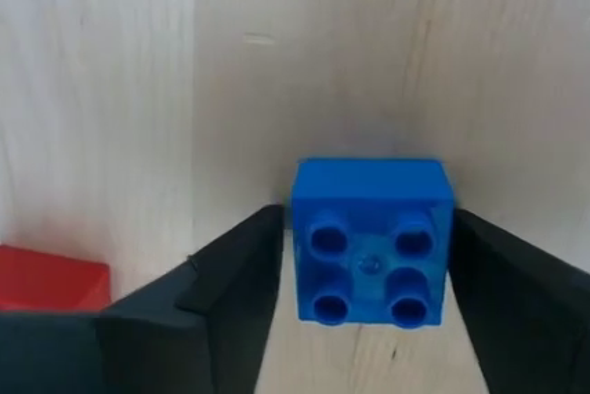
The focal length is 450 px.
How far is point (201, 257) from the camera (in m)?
0.077
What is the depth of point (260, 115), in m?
0.100
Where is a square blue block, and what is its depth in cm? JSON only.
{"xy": [369, 245], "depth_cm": 8.8}
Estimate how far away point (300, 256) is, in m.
0.089
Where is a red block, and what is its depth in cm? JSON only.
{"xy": [24, 278], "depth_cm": 11.1}
